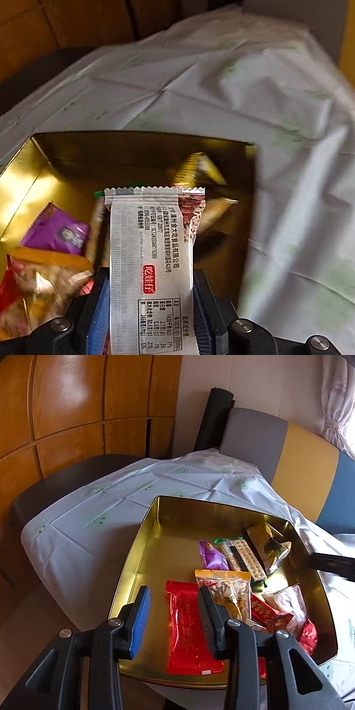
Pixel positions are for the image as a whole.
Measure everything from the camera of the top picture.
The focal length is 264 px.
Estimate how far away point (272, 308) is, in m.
0.19
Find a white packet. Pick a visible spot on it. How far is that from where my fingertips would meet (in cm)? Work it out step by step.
Where the fingertips would meet: at (151, 279), depth ~ 12.9 cm
White packet: at (152, 250), depth ~ 11.1 cm
Forward = object depth - fingertip depth = 11.1 - 12.9 = -1.8 cm
Right of the fingertips ~ 0.0 cm
Down from the fingertips ~ -1.8 cm
Total distance = sqrt(forward**2 + right**2 + down**2) = sqrt((-1.8)**2 + 0.0**2 + (-1.8)**2) = 2.5 cm
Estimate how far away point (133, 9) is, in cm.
93.5
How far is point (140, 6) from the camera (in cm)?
94.5
